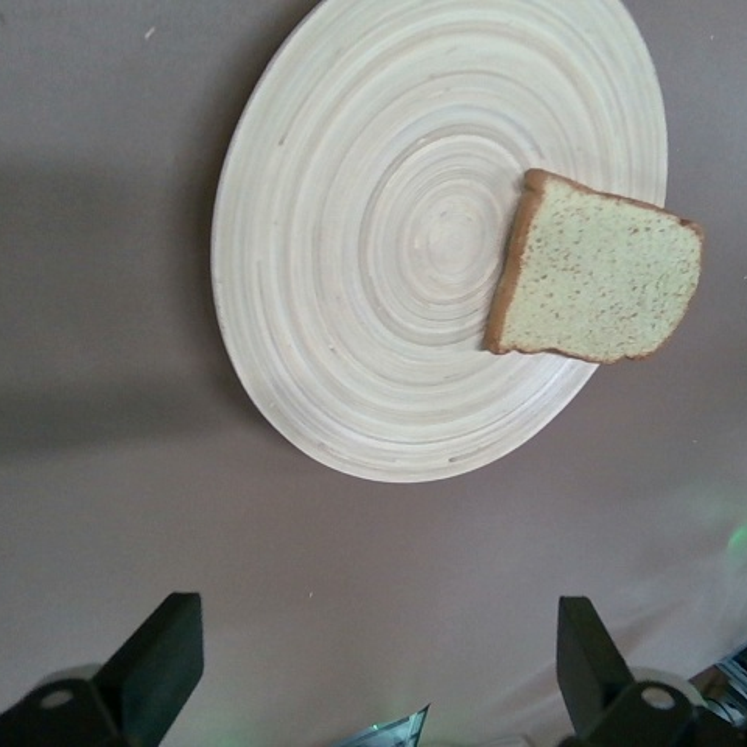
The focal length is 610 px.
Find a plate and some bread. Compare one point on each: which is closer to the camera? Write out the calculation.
Plate: pixel (396, 120), depth ≈ 30.5 cm
Bread: pixel (599, 273), depth ≈ 39.1 cm
Compare the depths: 30.5 < 39.1
Answer: plate
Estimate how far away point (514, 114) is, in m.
0.342
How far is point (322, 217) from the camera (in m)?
0.304
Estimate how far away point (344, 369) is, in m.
0.348
